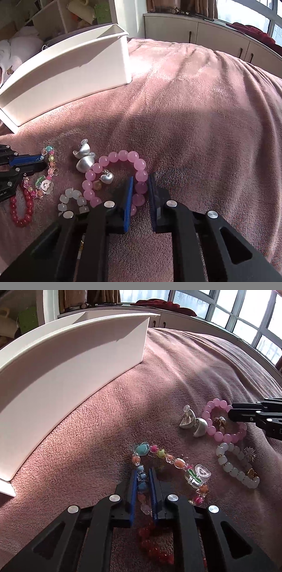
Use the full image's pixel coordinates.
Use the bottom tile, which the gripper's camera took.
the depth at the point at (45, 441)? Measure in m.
Estimated at 0.119 meters.
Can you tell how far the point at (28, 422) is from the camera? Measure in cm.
That's 9.1 centimeters.
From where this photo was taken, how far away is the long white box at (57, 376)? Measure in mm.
98 millimeters from the camera.
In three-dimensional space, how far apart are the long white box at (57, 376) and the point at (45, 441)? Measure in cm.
7.0 centimeters
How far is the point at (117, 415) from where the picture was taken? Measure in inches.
Roughly 5.7 inches.
